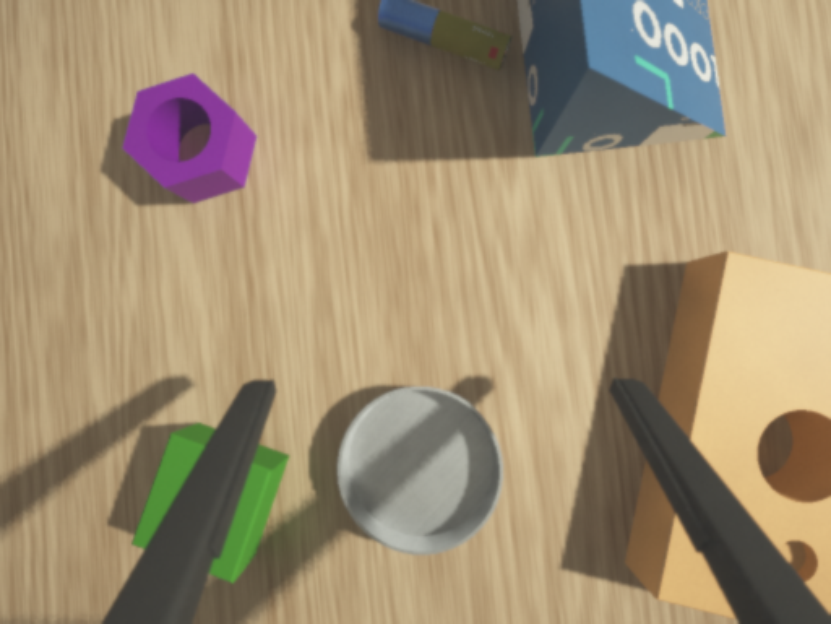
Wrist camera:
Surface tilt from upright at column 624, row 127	0 deg
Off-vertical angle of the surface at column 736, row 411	90 deg
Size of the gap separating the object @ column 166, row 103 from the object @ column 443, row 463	85 mm
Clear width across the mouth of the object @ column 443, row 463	49 mm
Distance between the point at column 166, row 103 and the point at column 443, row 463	144 mm
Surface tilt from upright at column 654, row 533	0 deg
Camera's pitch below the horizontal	87 deg
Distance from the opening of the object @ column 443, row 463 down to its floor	8 mm
